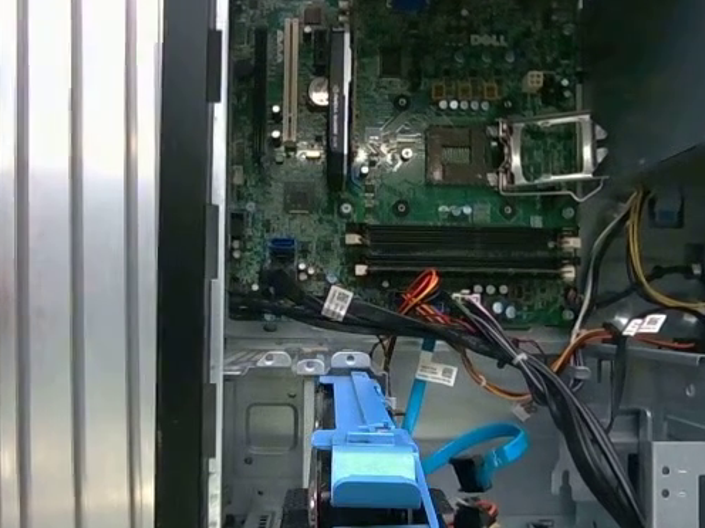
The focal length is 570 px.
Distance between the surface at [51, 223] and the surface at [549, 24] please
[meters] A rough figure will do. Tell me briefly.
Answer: The distance is about 0.38 metres.
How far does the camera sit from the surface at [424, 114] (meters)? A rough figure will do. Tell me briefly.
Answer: It's roughly 0.41 metres from the lens.
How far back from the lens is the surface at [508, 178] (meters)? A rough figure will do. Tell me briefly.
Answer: About 0.40 metres.
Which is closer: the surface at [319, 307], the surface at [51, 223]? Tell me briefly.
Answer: The nearer one is the surface at [319, 307].
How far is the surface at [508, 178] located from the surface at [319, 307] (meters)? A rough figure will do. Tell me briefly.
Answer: My estimate is 0.17 metres.
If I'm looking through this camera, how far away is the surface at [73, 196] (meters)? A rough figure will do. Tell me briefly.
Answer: Somewhere near 0.40 metres.
